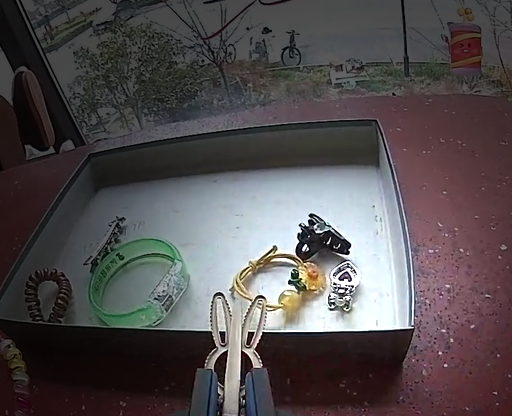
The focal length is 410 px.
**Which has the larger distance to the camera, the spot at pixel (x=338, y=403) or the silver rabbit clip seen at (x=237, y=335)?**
spot at pixel (x=338, y=403)

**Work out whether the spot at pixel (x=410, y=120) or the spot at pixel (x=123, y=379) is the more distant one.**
spot at pixel (x=410, y=120)

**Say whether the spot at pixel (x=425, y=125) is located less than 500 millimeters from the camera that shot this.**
yes

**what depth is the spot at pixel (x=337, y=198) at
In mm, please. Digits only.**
321

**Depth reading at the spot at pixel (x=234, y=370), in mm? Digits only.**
125

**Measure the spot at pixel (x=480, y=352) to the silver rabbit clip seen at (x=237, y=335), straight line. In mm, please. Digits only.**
159

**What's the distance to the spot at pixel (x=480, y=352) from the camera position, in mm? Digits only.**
201

